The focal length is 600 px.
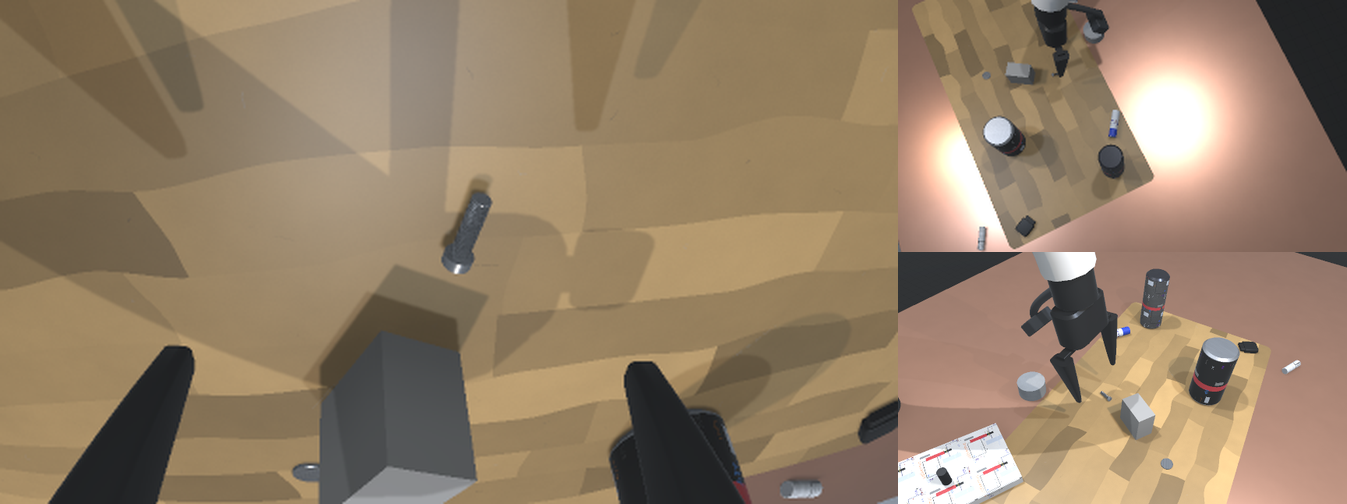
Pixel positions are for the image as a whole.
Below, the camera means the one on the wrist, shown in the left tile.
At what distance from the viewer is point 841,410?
32.2 centimetres

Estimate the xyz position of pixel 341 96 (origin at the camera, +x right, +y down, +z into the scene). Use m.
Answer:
(-0.026, -0.038, 0.141)

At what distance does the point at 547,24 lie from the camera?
0.438ft

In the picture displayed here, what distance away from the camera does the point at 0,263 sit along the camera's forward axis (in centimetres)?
16.2

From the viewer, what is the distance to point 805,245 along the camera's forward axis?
20.2 centimetres

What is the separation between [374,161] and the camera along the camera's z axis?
0.513 ft

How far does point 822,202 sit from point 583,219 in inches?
3.68

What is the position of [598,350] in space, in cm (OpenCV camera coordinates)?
(6.0, 3.9, 23.2)

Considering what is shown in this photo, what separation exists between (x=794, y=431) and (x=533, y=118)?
30.5 cm

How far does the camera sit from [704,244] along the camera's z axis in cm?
19.5

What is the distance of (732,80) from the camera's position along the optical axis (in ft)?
0.488

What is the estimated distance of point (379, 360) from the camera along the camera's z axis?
0.657 feet

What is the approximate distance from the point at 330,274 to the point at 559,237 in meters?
0.072
